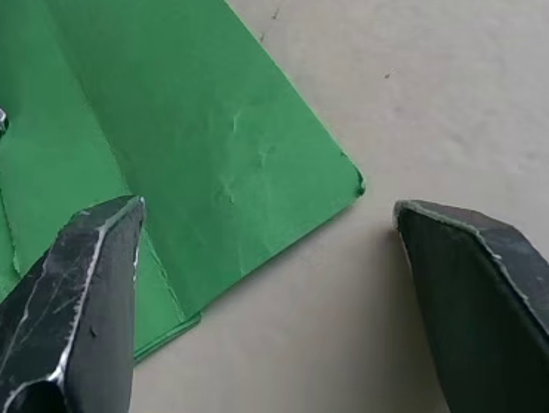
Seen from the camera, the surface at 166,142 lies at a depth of 0.130 metres.
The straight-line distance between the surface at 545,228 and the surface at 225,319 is 0.059 metres.
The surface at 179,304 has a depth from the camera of 0.112 metres.
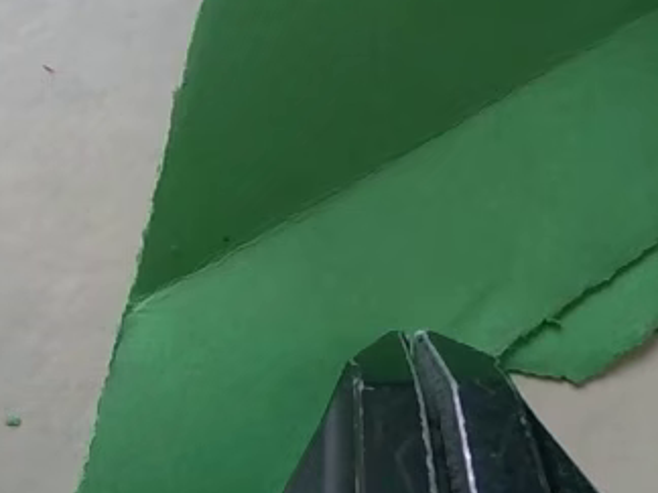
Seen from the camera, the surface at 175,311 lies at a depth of 0.106 metres.
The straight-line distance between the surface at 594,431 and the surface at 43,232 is 0.081 metres.
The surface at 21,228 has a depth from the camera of 0.116 metres.
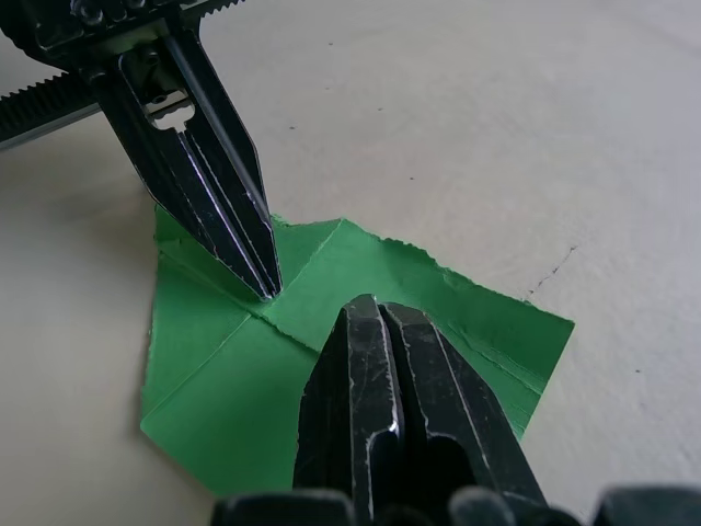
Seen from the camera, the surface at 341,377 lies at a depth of 0.065 metres.
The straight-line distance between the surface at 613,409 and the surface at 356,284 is 0.075 metres.
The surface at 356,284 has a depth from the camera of 0.129 metres.
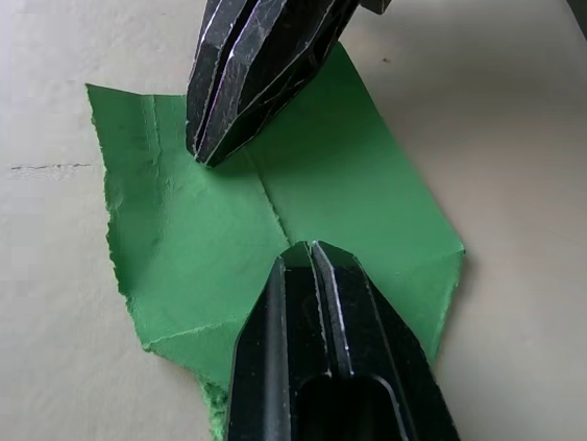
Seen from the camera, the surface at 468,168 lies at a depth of 0.122 metres.
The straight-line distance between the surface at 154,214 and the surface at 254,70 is 0.044 metres.
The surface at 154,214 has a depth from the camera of 0.104 metres.
